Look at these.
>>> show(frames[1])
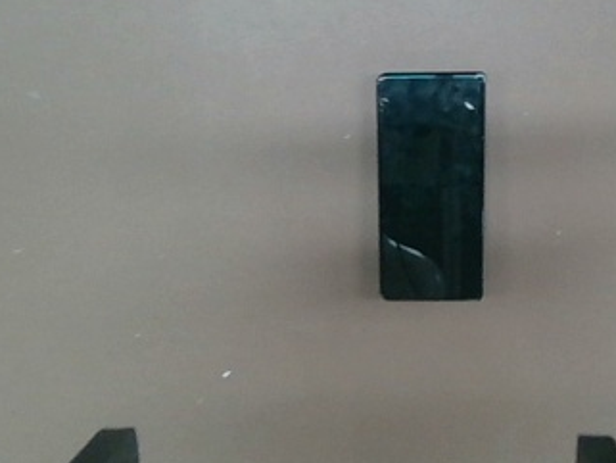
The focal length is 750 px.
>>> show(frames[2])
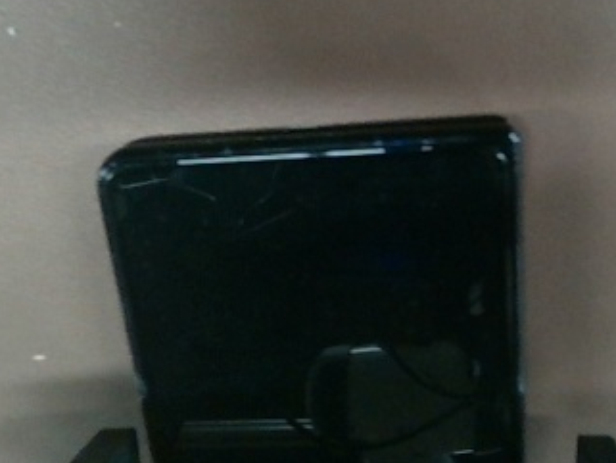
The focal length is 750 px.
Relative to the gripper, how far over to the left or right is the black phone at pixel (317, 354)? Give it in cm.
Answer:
0.7cm left.
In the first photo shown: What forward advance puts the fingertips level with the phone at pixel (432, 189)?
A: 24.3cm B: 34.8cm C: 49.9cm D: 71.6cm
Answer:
B
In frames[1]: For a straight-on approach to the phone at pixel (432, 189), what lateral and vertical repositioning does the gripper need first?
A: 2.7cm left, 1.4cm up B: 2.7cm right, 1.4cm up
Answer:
B
